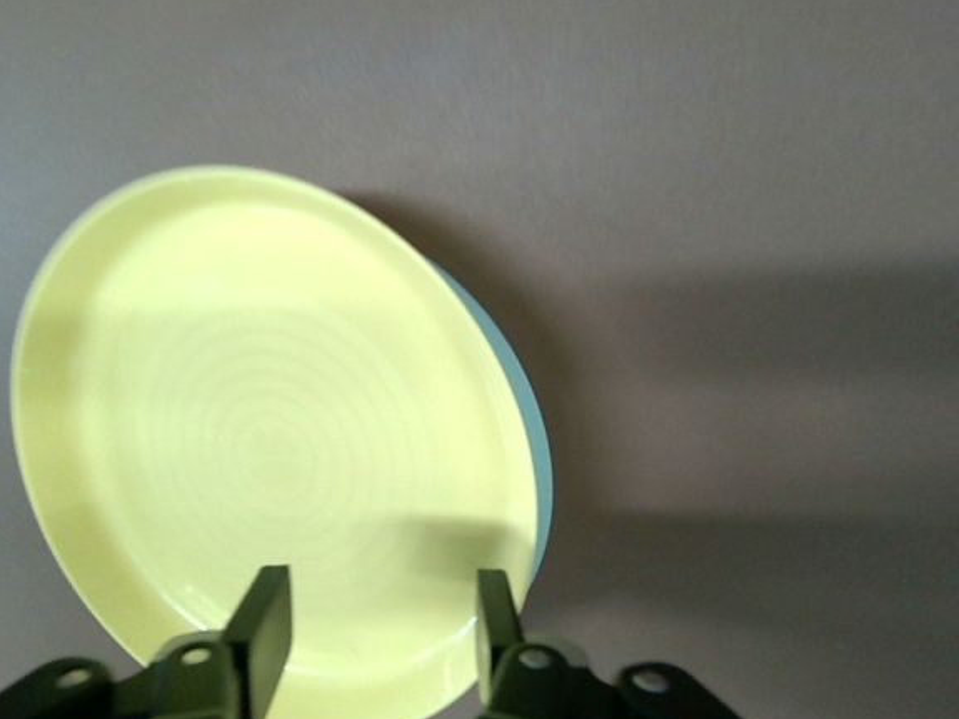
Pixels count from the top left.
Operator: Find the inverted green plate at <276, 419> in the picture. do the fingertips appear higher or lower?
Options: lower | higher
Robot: lower
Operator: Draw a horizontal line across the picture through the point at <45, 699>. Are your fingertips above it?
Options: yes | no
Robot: yes
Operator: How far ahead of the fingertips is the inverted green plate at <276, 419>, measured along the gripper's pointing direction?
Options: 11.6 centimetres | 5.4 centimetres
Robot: 5.4 centimetres
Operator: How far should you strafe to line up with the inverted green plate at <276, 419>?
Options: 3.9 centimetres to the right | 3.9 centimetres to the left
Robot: 3.9 centimetres to the left
